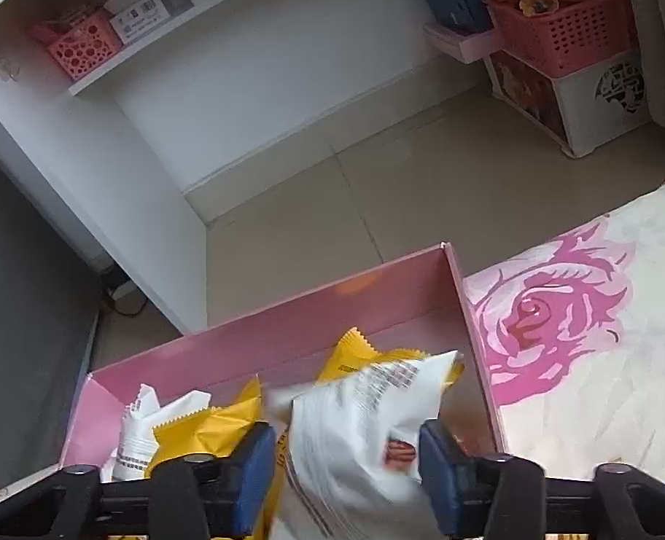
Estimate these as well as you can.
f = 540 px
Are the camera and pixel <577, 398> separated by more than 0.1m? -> yep
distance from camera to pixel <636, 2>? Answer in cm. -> 58.1cm
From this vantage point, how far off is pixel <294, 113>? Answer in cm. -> 112.3cm
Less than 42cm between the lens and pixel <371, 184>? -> nope
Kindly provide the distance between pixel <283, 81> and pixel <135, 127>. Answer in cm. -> 32.0cm
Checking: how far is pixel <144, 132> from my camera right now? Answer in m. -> 1.070m
